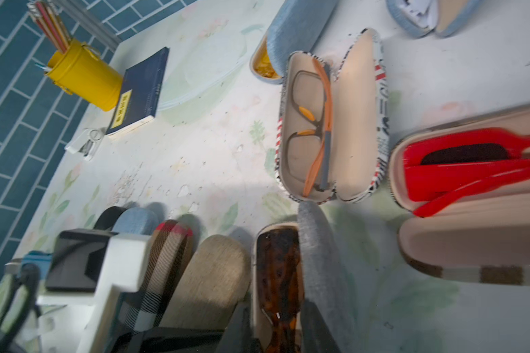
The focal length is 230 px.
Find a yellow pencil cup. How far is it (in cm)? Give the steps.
Pixel: (82, 74)
Endpoints: (75, 93), (99, 57)
Size in pixels = sqrt((99 - 75)^2 + (93 - 57)^2) = 43 px
True size: about 9.2 cm
Distance = focal length * true size / size in pixels = 230 * 9.2 / 43 = 49.2 cm
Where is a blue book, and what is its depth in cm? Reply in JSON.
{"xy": [143, 76], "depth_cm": 50.0}
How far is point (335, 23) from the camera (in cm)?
30.1
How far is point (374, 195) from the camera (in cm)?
20.3
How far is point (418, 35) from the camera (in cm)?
23.3
